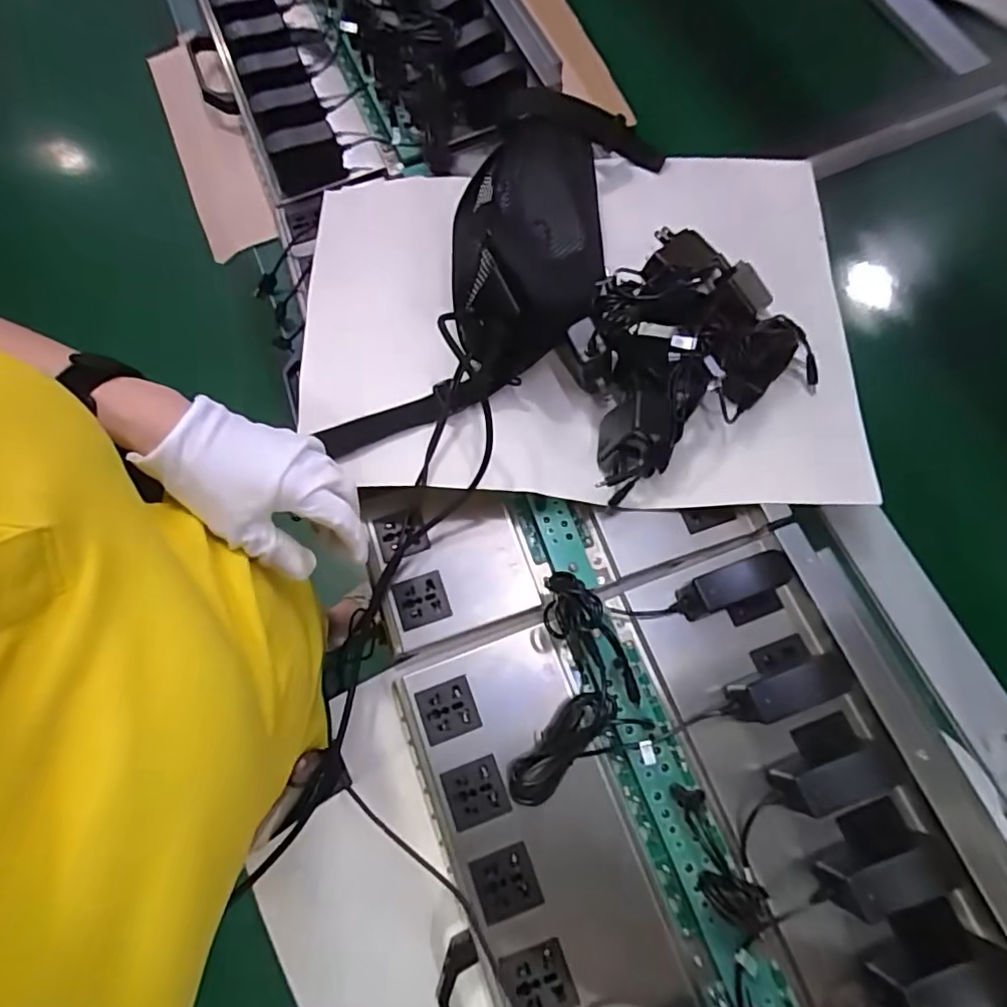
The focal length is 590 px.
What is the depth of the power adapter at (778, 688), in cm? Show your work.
Edge pixels: (722, 714), (847, 668)
Actual span ~ 9.4 cm
Apparent span = sqrt((847 - 722)**2 + (714 - 668)**2) = 133 px
Distance = focal length * actual span / apparent span = 590 * 9.4 / 133 = 41.7 cm
